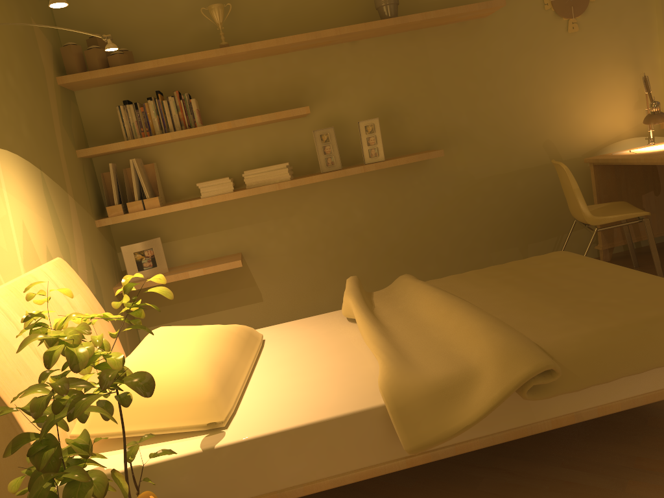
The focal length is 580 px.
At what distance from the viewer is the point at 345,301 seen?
2405 mm

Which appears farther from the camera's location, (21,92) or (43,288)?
(21,92)

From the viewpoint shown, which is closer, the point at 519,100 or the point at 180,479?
the point at 180,479

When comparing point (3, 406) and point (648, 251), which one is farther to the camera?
point (648, 251)

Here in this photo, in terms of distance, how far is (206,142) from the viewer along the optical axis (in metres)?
3.58

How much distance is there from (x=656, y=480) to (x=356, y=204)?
7.99 ft

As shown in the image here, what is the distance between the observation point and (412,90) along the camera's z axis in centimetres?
371

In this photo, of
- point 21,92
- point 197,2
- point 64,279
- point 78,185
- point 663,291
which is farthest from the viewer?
point 197,2

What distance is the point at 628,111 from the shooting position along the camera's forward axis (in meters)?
3.95

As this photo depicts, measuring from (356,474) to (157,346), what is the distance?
0.84 m

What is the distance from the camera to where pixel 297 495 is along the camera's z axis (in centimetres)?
164

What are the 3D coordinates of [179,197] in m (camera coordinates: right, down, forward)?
(-0.95, -0.32, 3.60)

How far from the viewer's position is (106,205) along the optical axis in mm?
3545

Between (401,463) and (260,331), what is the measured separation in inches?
41.9

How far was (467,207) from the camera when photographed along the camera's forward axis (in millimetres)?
3882

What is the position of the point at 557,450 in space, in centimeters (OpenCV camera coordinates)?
(75, 67, 192)

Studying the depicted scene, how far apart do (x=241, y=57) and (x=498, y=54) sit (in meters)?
1.67

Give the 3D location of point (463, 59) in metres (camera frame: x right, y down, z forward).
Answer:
(0.85, -1.23, 3.73)

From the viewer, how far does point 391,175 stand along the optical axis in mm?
3777

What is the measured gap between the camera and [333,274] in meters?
3.82

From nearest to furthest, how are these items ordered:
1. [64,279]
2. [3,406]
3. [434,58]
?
[3,406], [64,279], [434,58]

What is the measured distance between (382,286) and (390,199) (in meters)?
0.59

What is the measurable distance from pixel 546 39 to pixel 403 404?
10.1 feet
